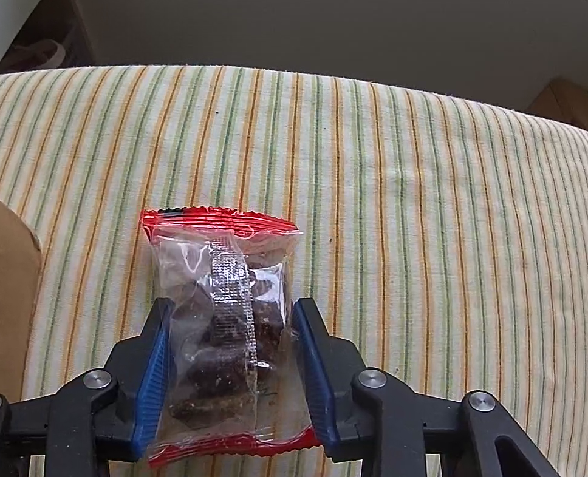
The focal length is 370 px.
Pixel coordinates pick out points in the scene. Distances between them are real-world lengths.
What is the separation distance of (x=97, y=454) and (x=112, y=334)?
0.194 feet

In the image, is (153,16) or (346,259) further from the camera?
(153,16)

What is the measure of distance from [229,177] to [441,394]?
114 mm

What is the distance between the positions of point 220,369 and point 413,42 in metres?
0.644

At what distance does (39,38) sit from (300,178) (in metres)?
0.578

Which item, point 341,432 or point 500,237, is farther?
point 500,237

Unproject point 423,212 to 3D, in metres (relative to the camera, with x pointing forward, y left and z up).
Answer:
(0.146, -0.053, 0.010)

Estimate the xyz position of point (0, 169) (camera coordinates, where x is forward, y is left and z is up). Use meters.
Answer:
(0.124, 0.126, 0.029)

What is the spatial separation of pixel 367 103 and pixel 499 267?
0.305 feet

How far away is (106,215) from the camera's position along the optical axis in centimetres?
12.5

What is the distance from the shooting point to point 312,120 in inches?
5.99

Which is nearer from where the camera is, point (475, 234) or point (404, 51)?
point (475, 234)

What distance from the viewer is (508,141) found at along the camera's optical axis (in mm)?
168

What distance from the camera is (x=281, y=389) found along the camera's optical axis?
0.332 ft

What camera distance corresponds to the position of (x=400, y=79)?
65.4cm

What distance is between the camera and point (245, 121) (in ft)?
0.483

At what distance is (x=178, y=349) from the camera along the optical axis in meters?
0.095

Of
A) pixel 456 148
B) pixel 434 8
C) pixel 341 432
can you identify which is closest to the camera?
pixel 341 432

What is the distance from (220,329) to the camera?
98 mm

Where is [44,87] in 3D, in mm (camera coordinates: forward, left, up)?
(140, 118, 73)

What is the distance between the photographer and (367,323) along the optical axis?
12.7 centimetres

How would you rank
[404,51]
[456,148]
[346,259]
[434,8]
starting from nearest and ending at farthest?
[346,259]
[456,148]
[434,8]
[404,51]

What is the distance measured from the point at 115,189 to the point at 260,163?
0.057 metres
